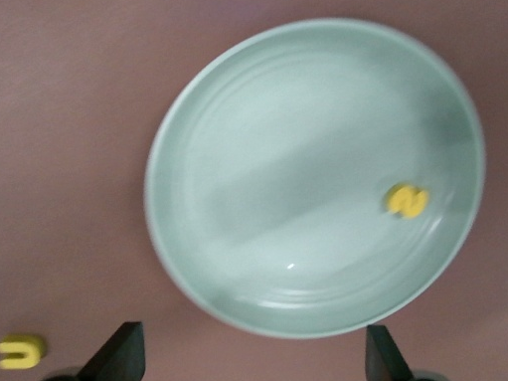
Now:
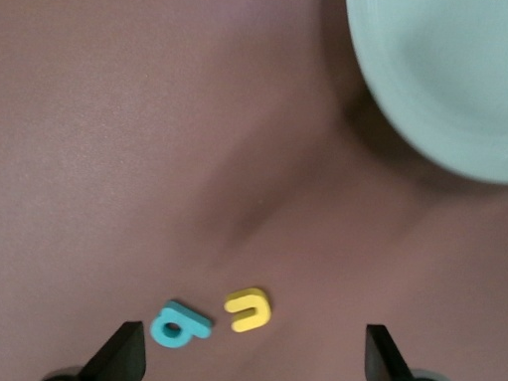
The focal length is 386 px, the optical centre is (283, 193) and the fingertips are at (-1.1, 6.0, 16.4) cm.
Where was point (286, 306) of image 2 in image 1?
[60, 355]
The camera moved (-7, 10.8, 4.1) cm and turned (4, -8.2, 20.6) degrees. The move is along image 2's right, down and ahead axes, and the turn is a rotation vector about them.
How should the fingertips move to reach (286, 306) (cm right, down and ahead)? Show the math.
In image 1: (60, 355)
Lens distortion: small
With the camera's turn undone = (60, 355) rotated by (-4, 8.2, -20.6) degrees = (193, 435)
Parallax in y = 435 - 306 = 129 px
Pixels from centre = 435 - 193 = 242 px
Depth = (focal length * move down - pixels from centre * move ahead) / parallax = (386 * 10.8 - 242 * 4.1) / 129 = (4168.8 - 992.2) / 129 = 3176.6 / 129 = 24.6 cm
Right of the camera = (x - centre x) * depth / focal length = (286 - 283) * 24.6 / 386 = 0.2 cm
Down from the camera = (y - centre y) * depth / focal length = (306 - 193) * 24.6 / 386 = 7.2 cm
Offset = (right, down, depth) - fingertips = (0.2, 7.2, 24.6) - (-1.1, 6.0, 16.4) = (1.3, 1.2, 8.2) cm
Between the fingers? no
